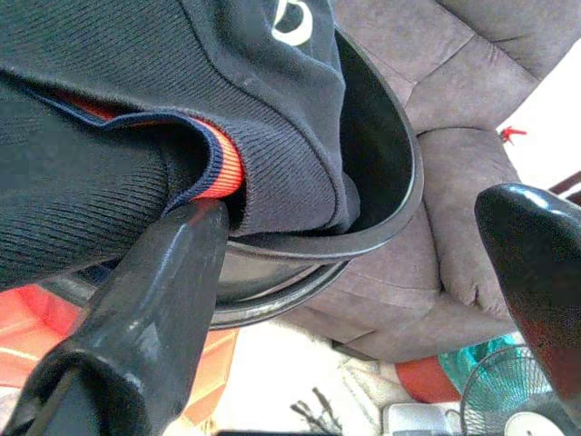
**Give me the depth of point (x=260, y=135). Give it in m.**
0.10 m

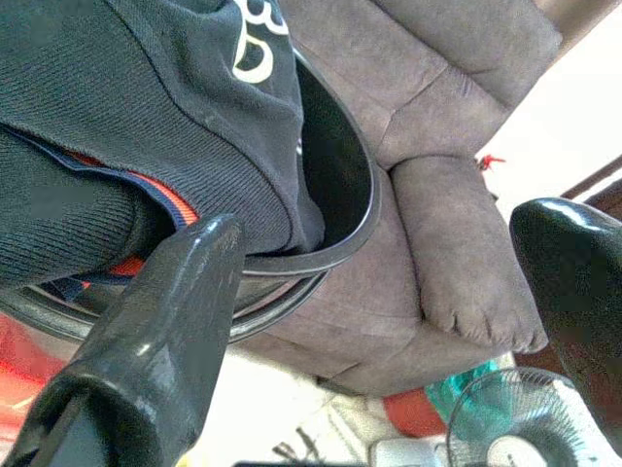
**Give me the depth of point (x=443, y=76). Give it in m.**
0.96 m

